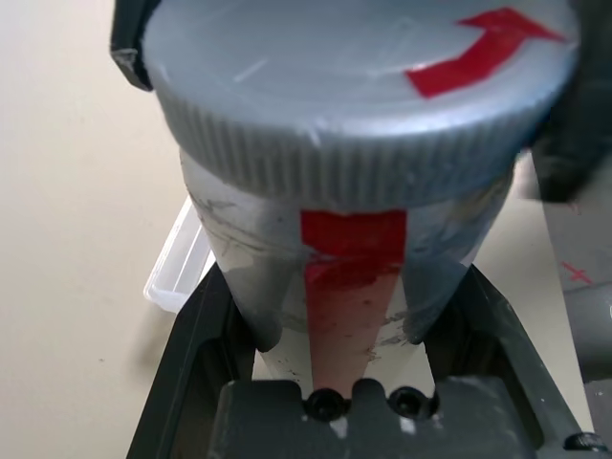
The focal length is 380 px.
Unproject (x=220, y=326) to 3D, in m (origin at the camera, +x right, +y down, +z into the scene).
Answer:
(-0.019, 0.021, 0.083)

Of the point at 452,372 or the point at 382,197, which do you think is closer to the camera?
the point at 382,197

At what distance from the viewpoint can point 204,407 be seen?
7.8 centimetres

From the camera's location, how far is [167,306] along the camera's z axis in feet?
0.803

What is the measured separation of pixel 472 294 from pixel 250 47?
0.232 feet

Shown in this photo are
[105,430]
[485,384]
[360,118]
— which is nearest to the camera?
[360,118]

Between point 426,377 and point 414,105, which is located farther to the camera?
point 426,377

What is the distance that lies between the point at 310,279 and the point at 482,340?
44 millimetres

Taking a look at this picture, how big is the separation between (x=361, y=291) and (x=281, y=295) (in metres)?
0.014

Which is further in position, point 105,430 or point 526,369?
point 105,430

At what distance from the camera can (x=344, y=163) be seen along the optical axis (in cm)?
4.3

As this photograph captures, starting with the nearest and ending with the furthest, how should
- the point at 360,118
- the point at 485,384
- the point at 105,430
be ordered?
the point at 360,118 < the point at 485,384 < the point at 105,430

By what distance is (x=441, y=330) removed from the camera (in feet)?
0.292

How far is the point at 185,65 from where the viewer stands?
4.7 centimetres

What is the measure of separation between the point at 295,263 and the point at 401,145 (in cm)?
2.5

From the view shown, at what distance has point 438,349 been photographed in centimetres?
9.0

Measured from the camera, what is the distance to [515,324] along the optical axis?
80mm

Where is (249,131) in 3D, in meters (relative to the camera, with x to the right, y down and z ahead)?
(-0.007, -0.011, 0.043)

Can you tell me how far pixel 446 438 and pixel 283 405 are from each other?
25 millimetres

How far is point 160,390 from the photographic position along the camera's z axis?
7.2cm

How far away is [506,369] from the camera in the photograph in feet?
0.239

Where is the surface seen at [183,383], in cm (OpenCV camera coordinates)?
(-2.4, 2.9, 7.2)
